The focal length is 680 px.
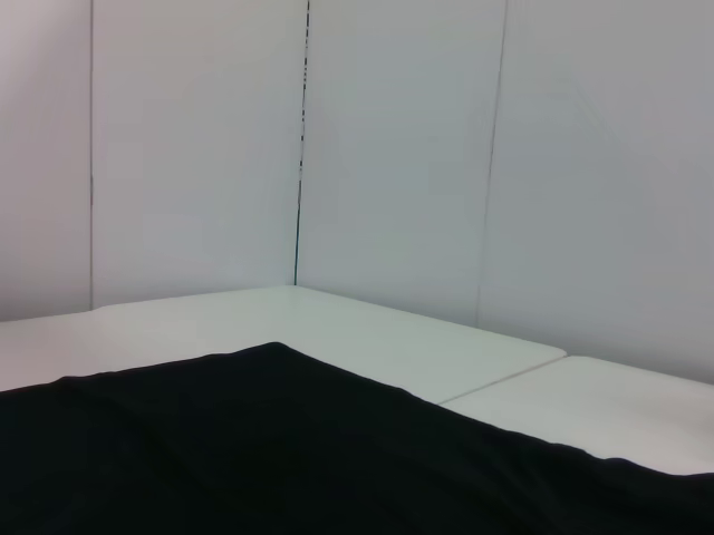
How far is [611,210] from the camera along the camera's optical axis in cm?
96.0

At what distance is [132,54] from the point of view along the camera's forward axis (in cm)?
104.4

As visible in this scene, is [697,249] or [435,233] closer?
[697,249]

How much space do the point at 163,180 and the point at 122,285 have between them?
186 mm

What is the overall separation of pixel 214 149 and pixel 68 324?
15.55 inches

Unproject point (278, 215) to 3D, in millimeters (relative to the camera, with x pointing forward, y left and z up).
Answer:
(1275, 133, 107)

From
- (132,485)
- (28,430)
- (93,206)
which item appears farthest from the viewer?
(93,206)

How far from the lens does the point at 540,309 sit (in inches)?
40.92

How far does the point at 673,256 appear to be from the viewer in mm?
914

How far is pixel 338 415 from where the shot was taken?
0.656 m

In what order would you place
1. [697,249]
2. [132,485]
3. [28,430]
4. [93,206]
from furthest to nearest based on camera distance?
[93,206]
[697,249]
[28,430]
[132,485]

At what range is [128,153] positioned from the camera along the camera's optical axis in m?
1.073

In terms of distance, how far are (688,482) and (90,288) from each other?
87.1 centimetres

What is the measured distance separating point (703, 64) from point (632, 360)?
0.401 m

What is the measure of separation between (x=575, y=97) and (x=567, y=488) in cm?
62.7

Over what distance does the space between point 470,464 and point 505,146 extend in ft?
2.003

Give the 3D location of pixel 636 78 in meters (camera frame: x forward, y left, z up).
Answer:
(0.921, -0.385, 0.261)

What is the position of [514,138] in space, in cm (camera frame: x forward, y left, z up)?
(103.5, -25.1, 20.3)

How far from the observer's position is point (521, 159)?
103.3 centimetres

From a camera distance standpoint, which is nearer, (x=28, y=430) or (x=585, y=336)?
(x=28, y=430)

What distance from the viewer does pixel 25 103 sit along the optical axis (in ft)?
3.132

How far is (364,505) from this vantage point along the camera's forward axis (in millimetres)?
488

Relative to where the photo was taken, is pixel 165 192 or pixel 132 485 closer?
pixel 132 485
